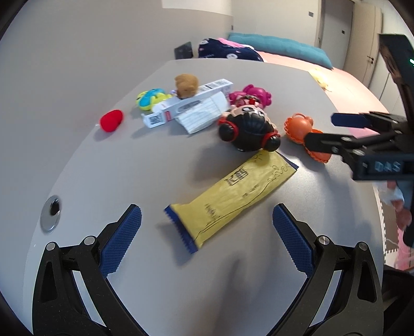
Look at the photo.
the black-haired doll at <249, 132> distance from viewpoint ... 154 mm
depth of the grey worktop at <155, 166> ... 185 mm
proximity winner the spot at pixel <85, 139> vs the spot at pixel <297, 205> ... the spot at pixel <297, 205>
